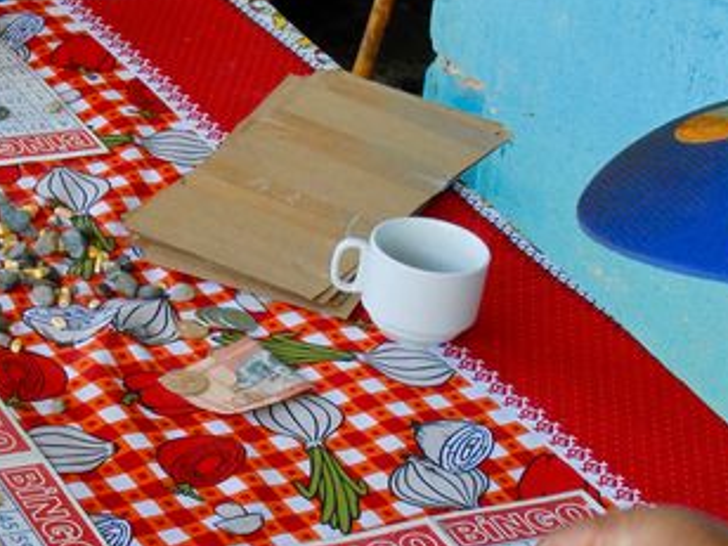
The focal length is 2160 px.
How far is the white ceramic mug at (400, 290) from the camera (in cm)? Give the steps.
Edge pixels: (329, 272), (489, 272)
Physical size ≈ 14.6 cm
Apparent size = 489 − 329 = 160 px
Depth = focal length × physical size ÷ apparent size = 2160 × 14.6 ÷ 160 = 197.1 cm
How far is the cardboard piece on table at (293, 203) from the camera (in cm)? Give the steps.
Edge pixels: (130, 229), (504, 133)
Physical size ≈ 39.0 cm
Apparent size = √((504 − 130)² + (229 − 133)²) = 386 px
Depth = focal length × physical size ÷ apparent size = 2160 × 39.0 ÷ 386 = 218.2 cm
